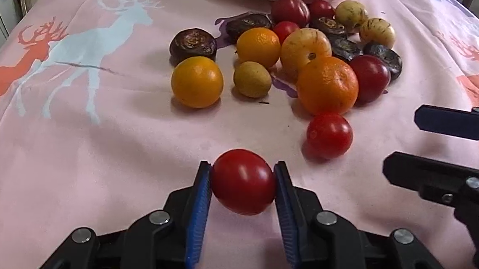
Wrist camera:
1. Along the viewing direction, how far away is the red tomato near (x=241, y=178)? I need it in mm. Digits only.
106
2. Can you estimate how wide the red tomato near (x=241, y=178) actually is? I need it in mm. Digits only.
31
